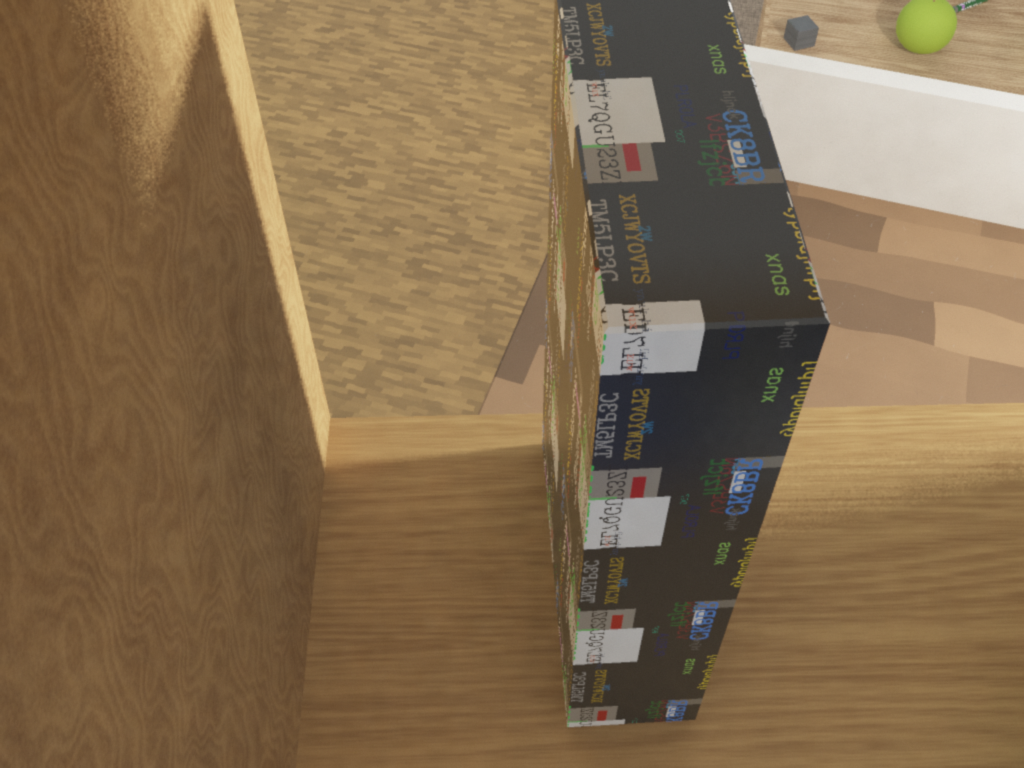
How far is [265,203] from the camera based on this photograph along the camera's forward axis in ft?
0.96

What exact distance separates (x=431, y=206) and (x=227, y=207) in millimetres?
2064

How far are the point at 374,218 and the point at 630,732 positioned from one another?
2.02 metres

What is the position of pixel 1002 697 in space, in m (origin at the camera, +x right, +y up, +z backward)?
(0.148, -0.094, -0.329)

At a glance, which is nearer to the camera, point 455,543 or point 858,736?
point 858,736

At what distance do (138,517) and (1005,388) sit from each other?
769 millimetres

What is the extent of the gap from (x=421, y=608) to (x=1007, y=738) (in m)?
0.18

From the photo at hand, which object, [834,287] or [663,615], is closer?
[663,615]

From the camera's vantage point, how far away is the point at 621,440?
0.680ft

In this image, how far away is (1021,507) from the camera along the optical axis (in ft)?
1.21

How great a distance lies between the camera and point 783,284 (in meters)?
0.19

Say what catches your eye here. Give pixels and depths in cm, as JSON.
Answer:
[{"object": "box", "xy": [663, 346], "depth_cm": 18.6}]

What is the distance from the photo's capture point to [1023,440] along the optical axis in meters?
0.39

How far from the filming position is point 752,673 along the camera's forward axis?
1.097 ft

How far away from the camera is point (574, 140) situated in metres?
0.22

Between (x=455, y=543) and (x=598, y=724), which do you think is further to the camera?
(x=455, y=543)

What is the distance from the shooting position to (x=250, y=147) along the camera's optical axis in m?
0.28

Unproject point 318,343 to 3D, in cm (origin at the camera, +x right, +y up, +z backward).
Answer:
(-36.4, 7.6, -205.8)
